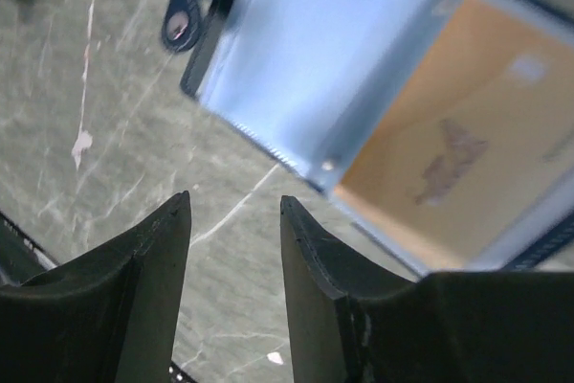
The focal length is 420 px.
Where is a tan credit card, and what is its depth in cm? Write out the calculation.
Pixel: (508, 105)
Opposite edges: (413, 253), (560, 41)
Size in pixels = √((560 - 413)² + (253 - 41)²) = 258 px
Actual size ≈ 8.8 cm
Distance from the camera = focal length · actual size / size in pixels = 420 · 8.8 / 258 = 14.3 cm
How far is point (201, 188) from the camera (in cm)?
22.5
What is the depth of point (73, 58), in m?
0.246
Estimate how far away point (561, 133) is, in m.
0.128
